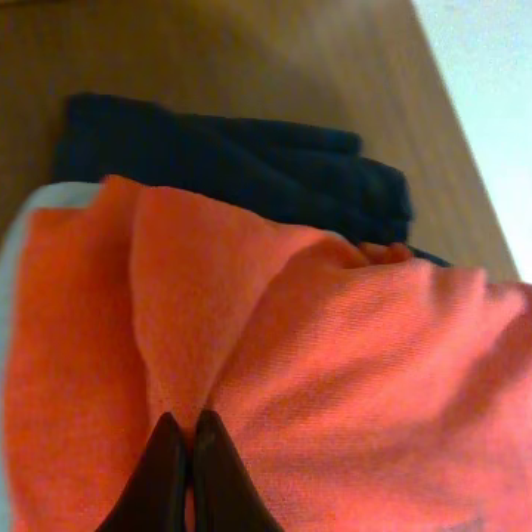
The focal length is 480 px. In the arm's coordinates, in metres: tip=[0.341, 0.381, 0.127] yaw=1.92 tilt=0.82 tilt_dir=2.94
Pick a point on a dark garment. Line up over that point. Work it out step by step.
Dark garment: pixel (284, 169)
Going straight down, the gripper lands at: (38, 399)
Error right in the picture ~ 0.128 m
Error up in the picture ~ 0.131 m
Picture right, in the arm's axes = (cos(yaw), sin(yaw)) = (cos(1.92), sin(1.92)) = (-0.342, 0.940)
Picture up, in the arm's axes = (-sin(yaw), cos(yaw)) = (-0.940, -0.342)
Move = error right * picture right + error up * picture up = 0.128 * (-0.342, 0.940) + 0.131 * (-0.940, -0.342) = (-0.167, 0.076) m
Target = tip + move = (0.341, 0.381) + (-0.167, 0.076) = (0.174, 0.457) m
Length of the move = sqrt((-0.167)**2 + 0.076**2) = 0.183 m
Already lined up (within 0.02 m)? 0.183 >= 0.02, so no
